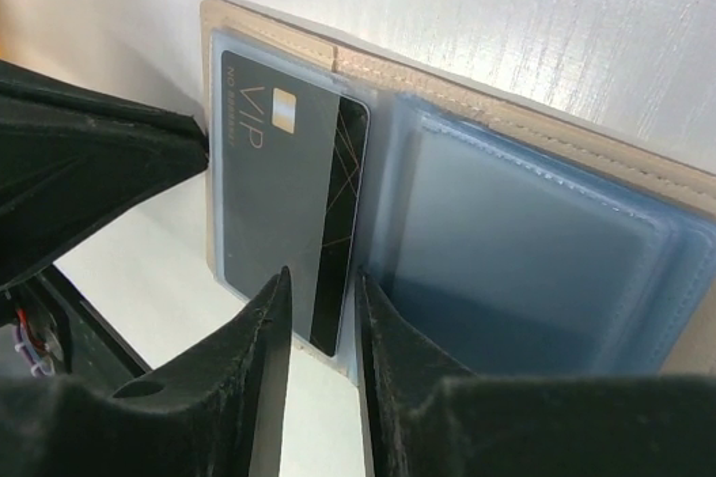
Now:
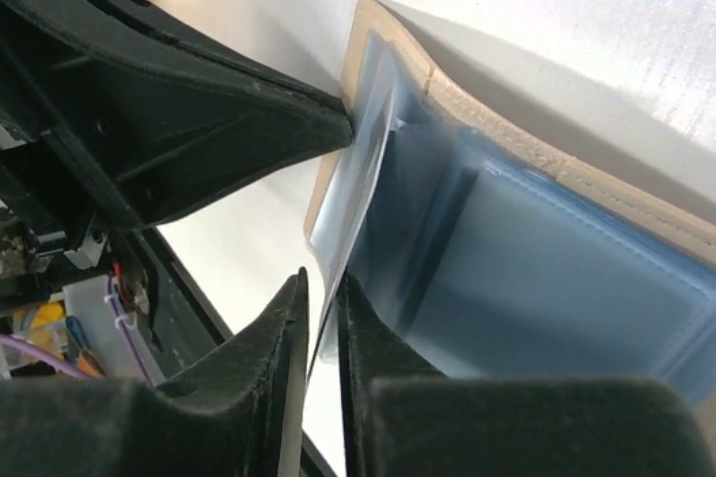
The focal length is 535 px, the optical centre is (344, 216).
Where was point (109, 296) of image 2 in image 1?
[20, 345]
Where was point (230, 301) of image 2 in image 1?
[145, 338]
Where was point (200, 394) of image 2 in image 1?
on the gripper
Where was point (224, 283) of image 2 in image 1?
[136, 320]
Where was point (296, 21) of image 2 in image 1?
[162, 27]
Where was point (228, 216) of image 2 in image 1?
[128, 248]
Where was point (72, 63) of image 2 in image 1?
out of view
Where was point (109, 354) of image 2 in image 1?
hidden
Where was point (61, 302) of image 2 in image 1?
out of view
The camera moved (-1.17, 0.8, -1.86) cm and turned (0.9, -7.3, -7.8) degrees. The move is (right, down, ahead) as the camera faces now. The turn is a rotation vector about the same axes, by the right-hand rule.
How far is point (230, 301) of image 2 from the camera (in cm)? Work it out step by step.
Same point in image 1: (145, 338)
Lens distortion: small
With the camera's turn undone = (145, 338) rotated by (-0.9, 7.3, 7.8) degrees = (204, 319)
Shift in x = 204 - 230 = -26 px
Pixels from centre = 204 - 344 = -140 px
Depth = (focal length · move right - pixels from centre · move ahead) / shift = (535 · (-1.17) - (-140) · (-1.86)) / (-26) = (-625.95 - 260.4) / (-26) = -886.35 / (-26) = 34.1 cm
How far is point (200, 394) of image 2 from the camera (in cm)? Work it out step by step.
Same point in image 1: it moves with the camera, so can't triangulate
Depth ≈ 7.0 cm
